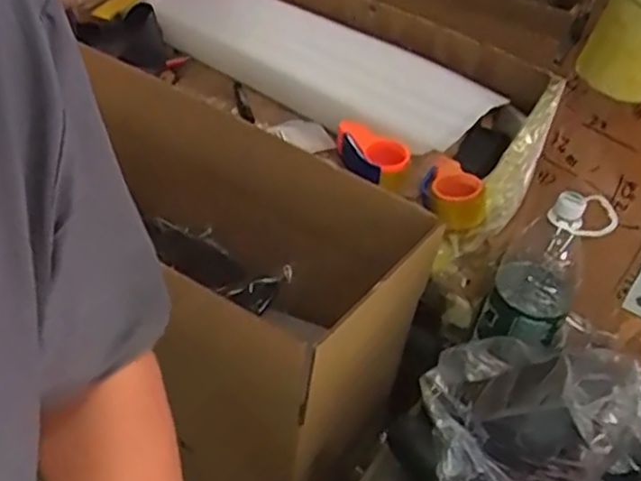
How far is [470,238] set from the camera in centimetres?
101.2

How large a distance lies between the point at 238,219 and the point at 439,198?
33.0 centimetres

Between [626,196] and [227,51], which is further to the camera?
[227,51]

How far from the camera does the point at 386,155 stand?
1117mm

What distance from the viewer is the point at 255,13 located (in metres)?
1.442

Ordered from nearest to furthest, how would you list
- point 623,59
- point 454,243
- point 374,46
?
point 623,59
point 454,243
point 374,46

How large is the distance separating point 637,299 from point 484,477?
11.31 inches

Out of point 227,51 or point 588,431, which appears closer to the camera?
point 588,431

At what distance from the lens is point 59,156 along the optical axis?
0.924 feet

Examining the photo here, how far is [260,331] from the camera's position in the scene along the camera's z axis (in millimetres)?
736

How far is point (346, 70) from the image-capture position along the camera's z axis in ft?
3.980

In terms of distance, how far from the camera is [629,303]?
828 millimetres

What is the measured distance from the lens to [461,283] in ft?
3.213

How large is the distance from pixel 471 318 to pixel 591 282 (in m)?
0.177

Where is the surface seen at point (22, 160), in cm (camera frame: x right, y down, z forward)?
(-11.5, -3.1, 26.5)

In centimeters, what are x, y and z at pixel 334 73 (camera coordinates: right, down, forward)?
(2.6, -30.1, 123.7)

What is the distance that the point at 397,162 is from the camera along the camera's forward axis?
1.114 m

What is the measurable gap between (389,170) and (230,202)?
0.266 m

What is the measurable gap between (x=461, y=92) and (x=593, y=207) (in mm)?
385

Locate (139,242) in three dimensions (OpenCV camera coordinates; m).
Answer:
(-0.111, 0.001, 0.423)

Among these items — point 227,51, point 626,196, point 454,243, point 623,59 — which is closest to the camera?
point 623,59

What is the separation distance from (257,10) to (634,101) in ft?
3.138

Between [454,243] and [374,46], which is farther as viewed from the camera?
[374,46]
